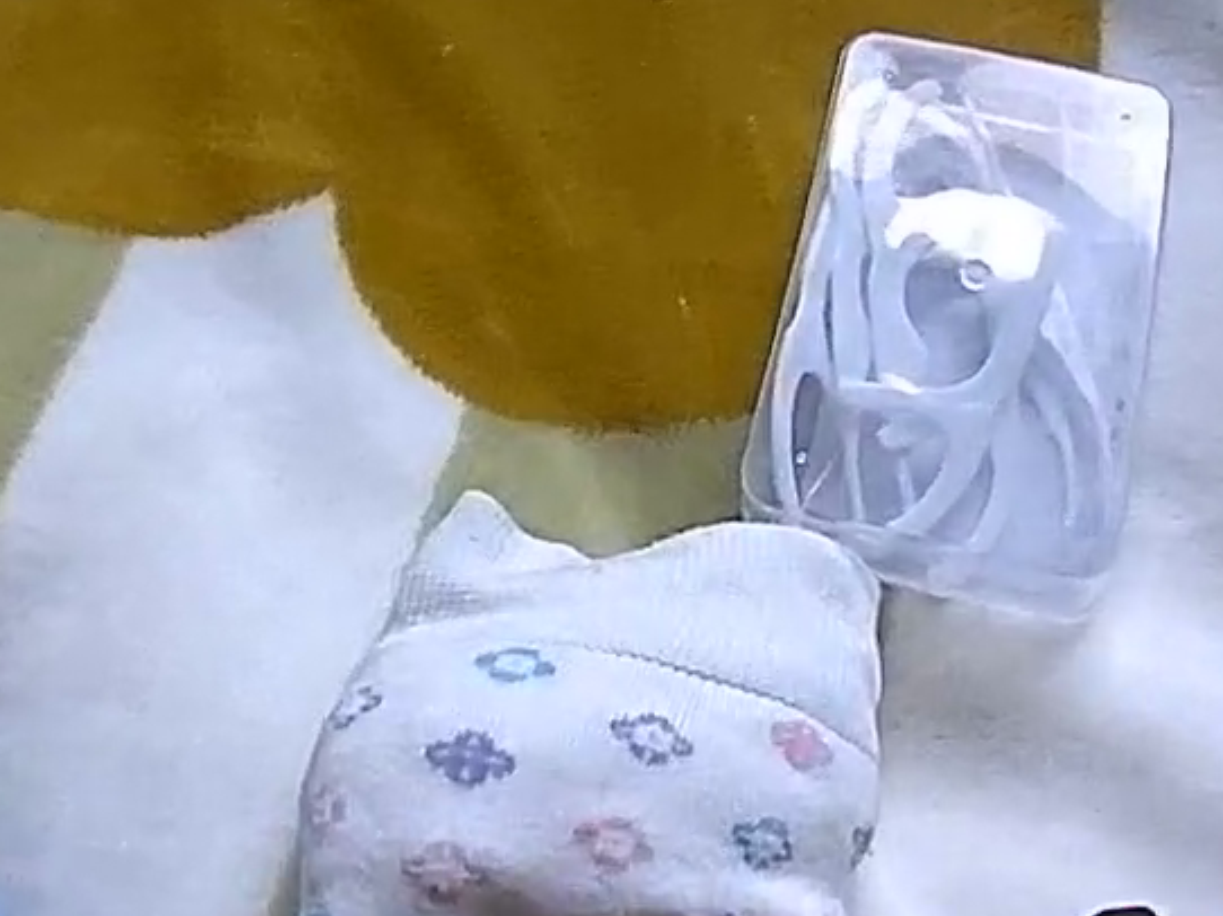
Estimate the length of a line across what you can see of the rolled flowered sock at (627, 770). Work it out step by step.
Actual size ≈ 6.5 cm
Opposite edges: (322, 744), (875, 792)
Apparent size = √((875 - 322)² + (792 - 744)²) = 555 px
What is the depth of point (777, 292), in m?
0.204
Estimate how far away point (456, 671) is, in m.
0.155
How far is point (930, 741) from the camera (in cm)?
17.6
